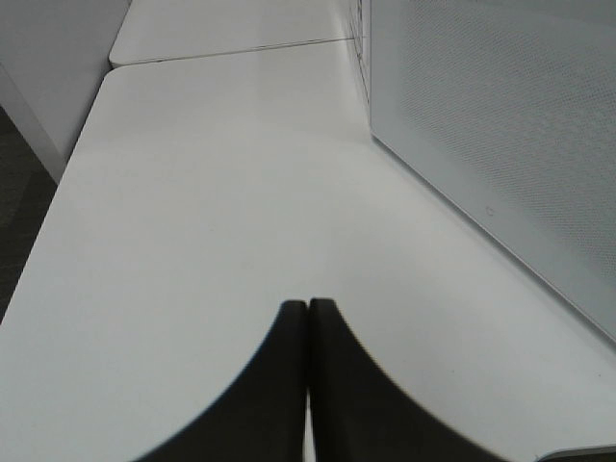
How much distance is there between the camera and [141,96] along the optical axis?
65.6 centimetres

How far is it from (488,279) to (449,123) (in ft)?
0.452

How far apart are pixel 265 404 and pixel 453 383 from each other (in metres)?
0.321

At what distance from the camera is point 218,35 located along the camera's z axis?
751 millimetres

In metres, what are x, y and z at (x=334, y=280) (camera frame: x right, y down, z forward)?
(0.025, 0.063, 0.425)

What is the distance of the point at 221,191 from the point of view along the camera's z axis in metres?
0.516

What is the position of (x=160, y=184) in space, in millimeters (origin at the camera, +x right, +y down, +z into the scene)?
(-163, -29, 533)

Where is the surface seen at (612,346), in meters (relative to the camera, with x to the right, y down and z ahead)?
(0.231, 0.103, 0.362)

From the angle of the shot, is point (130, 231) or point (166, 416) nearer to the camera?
point (166, 416)

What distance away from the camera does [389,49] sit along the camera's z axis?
445mm

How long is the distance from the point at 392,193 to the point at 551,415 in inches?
9.31

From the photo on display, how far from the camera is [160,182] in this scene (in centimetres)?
53.5

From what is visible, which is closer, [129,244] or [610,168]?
[610,168]

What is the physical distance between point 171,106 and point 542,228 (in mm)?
472

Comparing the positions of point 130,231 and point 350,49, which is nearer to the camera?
point 130,231

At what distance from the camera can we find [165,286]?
17.29 inches

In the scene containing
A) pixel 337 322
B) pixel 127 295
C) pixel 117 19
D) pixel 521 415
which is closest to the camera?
pixel 337 322

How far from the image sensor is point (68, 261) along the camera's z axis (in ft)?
1.545

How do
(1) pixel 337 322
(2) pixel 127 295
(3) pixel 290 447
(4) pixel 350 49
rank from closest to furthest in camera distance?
(3) pixel 290 447
(1) pixel 337 322
(2) pixel 127 295
(4) pixel 350 49

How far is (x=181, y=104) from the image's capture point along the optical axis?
24.96 inches

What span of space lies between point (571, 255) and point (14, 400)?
0.442 metres

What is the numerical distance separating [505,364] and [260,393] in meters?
0.337

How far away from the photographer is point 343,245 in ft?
1.476
